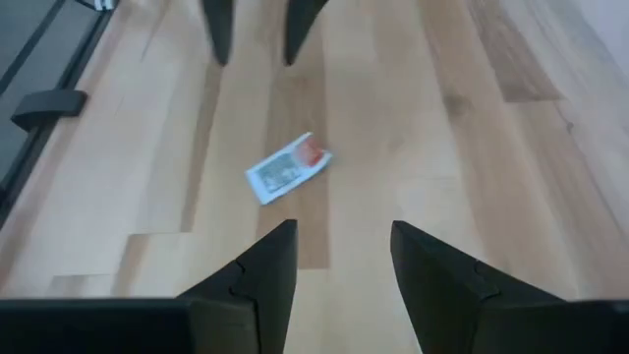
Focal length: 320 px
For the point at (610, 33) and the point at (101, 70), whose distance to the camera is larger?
The point at (101, 70).
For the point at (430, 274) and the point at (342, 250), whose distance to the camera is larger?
The point at (342, 250).
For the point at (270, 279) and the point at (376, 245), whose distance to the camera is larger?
The point at (376, 245).
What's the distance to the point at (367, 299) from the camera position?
172 mm.
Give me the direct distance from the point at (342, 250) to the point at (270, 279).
122 mm.
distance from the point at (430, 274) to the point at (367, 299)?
103 mm.
